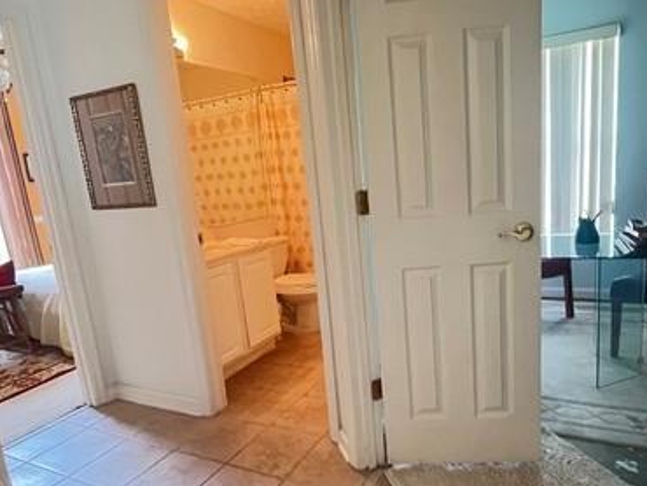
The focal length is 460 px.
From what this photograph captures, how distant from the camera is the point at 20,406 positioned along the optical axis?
113 inches

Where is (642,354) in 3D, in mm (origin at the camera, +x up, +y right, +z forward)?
(-671, 1923, 2549)

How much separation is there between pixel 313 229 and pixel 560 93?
2844mm

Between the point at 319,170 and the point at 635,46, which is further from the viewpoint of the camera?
the point at 635,46

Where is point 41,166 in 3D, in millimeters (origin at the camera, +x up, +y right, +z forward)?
(383, -1445, 2532)

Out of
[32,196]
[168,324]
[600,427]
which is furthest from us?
[32,196]

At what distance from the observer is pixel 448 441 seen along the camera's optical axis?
177 centimetres

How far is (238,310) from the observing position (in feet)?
9.46

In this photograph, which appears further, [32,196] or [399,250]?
[32,196]

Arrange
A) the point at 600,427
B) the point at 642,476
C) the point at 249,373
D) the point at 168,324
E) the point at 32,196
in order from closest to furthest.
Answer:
the point at 642,476 → the point at 600,427 → the point at 168,324 → the point at 249,373 → the point at 32,196

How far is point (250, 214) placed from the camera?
370 centimetres

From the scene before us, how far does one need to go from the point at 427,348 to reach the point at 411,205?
559mm

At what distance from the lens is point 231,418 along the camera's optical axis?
2392 mm

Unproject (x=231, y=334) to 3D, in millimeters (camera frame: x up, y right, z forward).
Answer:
(-568, -541, 2807)

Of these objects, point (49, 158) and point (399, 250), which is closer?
point (399, 250)

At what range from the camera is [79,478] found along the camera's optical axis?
2060mm

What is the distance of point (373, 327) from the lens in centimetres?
177

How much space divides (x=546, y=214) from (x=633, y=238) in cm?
143

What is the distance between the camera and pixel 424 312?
1.70 m

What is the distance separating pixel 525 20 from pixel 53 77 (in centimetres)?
226

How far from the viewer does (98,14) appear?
2302 mm

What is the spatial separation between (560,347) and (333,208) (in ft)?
6.72

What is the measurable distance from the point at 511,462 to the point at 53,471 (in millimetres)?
2027
